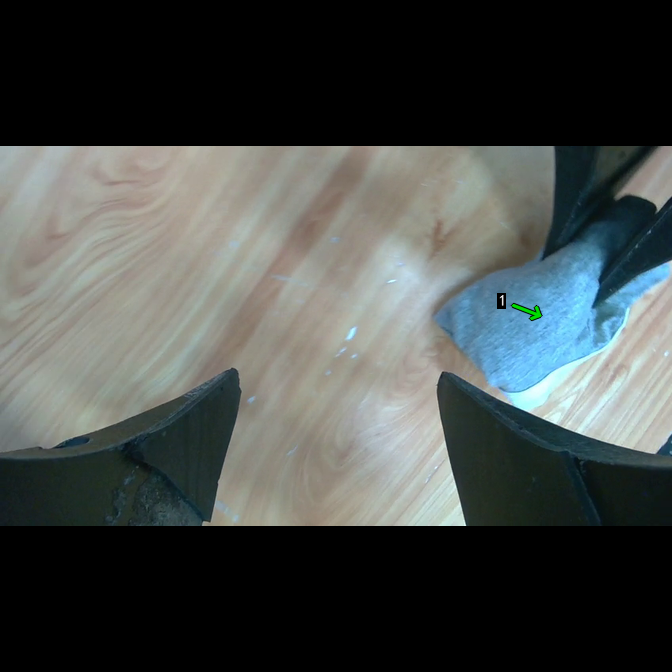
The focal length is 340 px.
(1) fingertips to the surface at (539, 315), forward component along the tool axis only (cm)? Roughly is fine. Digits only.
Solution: 3
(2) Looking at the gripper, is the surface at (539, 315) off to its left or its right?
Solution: right
